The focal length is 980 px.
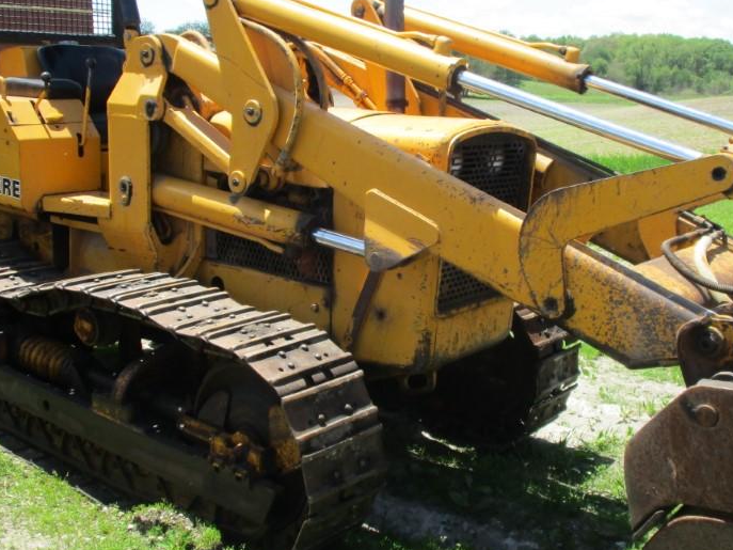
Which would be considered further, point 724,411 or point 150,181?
point 150,181

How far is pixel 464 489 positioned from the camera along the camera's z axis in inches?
199

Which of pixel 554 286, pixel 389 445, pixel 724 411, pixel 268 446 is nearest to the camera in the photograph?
pixel 724 411

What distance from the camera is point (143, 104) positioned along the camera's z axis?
4.78m

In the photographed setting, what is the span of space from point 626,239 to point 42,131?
315 cm

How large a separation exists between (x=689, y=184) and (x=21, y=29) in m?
4.74

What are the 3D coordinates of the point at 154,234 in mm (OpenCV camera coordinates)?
(-1070, -205, 4982)

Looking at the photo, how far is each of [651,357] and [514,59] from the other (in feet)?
6.12

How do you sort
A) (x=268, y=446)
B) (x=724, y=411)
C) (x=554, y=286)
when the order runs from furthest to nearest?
(x=268, y=446) > (x=554, y=286) > (x=724, y=411)

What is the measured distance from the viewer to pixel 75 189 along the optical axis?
5.46 meters

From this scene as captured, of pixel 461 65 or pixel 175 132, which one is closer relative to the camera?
pixel 461 65

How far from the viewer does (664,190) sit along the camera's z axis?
3.22 m

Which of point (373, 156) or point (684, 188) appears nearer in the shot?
point (684, 188)

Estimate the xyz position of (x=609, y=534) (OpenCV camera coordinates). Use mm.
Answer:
(1138, 1211, 4598)

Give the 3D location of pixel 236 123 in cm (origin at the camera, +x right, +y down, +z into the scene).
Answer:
(-58, -67, 437)

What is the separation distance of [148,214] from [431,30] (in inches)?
75.2

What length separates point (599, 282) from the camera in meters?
3.51

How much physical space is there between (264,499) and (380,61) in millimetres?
1855

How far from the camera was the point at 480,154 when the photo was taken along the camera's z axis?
4.33 meters

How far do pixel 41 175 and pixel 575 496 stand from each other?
3.29 meters

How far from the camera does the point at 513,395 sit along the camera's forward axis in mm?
5462

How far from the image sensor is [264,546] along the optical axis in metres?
4.27

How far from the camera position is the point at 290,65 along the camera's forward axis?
4.22 metres
